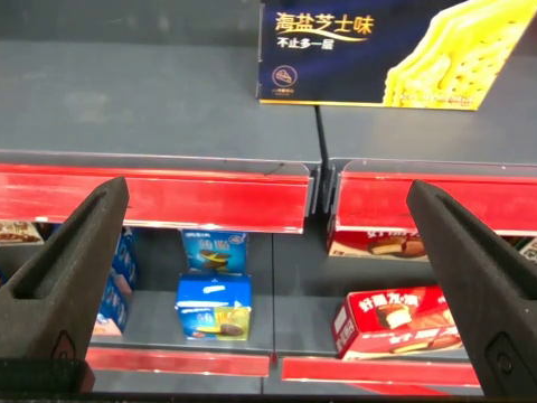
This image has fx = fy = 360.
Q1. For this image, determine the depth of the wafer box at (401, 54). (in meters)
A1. 0.236

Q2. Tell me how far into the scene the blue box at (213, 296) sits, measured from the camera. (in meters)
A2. 0.471

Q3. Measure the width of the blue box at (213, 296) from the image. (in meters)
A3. 0.097

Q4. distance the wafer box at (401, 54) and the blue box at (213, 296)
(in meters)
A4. 0.352

